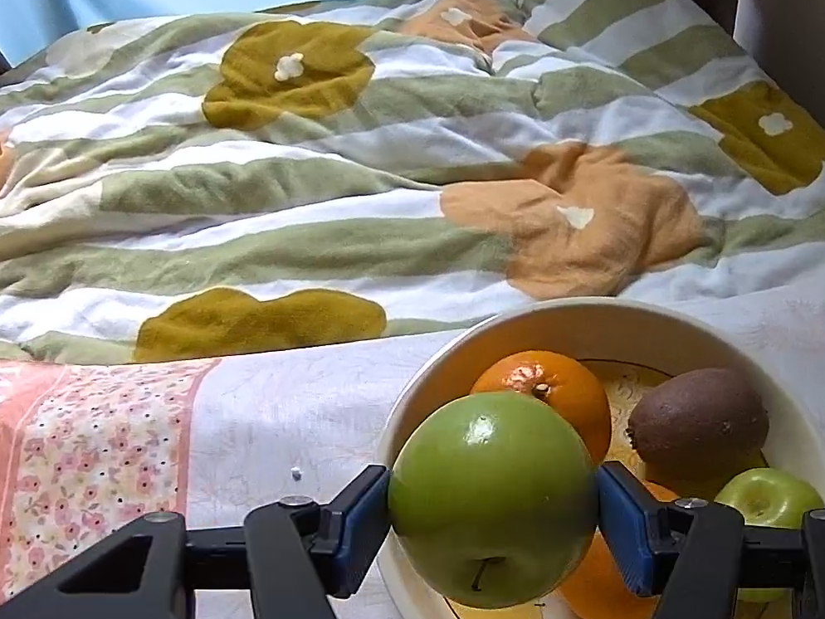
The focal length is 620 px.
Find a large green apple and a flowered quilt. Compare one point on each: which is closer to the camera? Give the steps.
Large green apple: at (493, 497), depth: about 12.2 cm
Flowered quilt: at (339, 161), depth: about 69.7 cm
Depths: 12.2 < 69.7
Closer: large green apple
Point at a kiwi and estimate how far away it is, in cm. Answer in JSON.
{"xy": [700, 422], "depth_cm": 24.7}
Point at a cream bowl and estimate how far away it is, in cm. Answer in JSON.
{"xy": [807, 431], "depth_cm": 25.5}
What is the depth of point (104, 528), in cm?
24.1
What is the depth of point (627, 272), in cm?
62.0
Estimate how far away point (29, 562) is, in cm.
22.3
